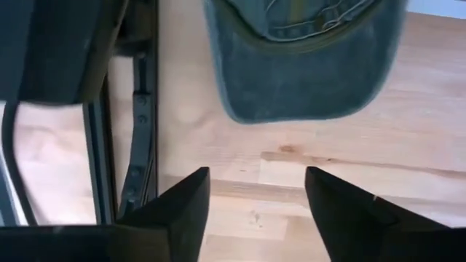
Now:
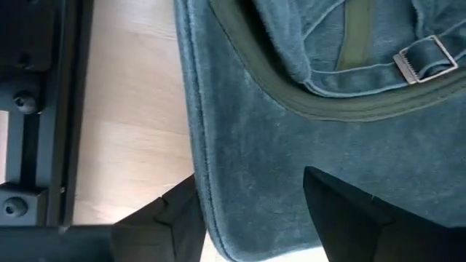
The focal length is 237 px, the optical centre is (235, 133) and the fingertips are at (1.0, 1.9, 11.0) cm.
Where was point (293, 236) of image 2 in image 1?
[265, 114]
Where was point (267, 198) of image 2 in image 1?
[251, 91]
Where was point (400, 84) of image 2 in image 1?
[316, 33]
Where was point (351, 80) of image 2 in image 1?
[291, 31]
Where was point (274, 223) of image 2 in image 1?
[254, 107]
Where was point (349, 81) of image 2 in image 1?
[290, 32]
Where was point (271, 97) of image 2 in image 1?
[248, 43]
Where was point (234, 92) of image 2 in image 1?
[229, 43]
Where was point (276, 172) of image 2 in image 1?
[252, 79]
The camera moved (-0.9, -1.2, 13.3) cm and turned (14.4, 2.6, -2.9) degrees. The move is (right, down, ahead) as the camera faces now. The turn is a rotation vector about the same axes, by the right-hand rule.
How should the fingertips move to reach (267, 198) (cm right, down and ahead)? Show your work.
Same point in image 1: (251, 91)
Lens distortion: small
Without the rotation = (251, 91) rotated by (-14.4, -2.6, 2.9) degrees = (241, 152)
Parallax in y = 152 - 198 = -46 px
Pixels from centre = 152 - 133 = 19 px
Depth = (focal length × move down - pixels from centre × move ahead) / parallax = (237 × (-1.2) - 19 × 13.3) / (-46) = (-284.4 - 252.7) / (-46) = -537.1 / (-46) = 11.7 cm
Right of the camera = (x - centre x) × depth / focal length = (267 - 235) × 11.7 / 237 = 1.6 cm
Down from the camera = (y - centre y) × depth / focal length = (198 - 133) × 11.7 / 237 = 3.2 cm
From the fingertips = (right, down, depth) - fingertips = (1.6, 3.2, 11.7) - (1.0, 1.9, 11.0) = (0.6, 1.3, 0.7) cm
Between the fingers? maybe
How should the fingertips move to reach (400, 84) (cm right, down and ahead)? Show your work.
Same point in image 1: (316, 33)
Lens distortion: small
Without the rotation = (316, 33) rotated by (-14.4, -2.6, 2.9) degrees = (302, 102)
Parallax in x = 302 - 400 = -98 px
Pixels from centre = 302 - 235 = 67 px
Depth = (focal length × move right - pixels from centre × move ahead) / parallax = (237 × (-0.9) - 67 × 13.3) / (-98) = (-213.3 - 891.1) / (-98) = -1104.4 / (-98) = 11.3 cm
Right of the camera ≈ 8.1 cm
Down from the camera ≈ -2.3 cm
From the fingertips = (right, down, depth) - fingertips = (8.1, -2.3, 11.3) - (1.0, 1.9, 11.0) = (7.1, -4.2, 0.3) cm
Between the fingers? no
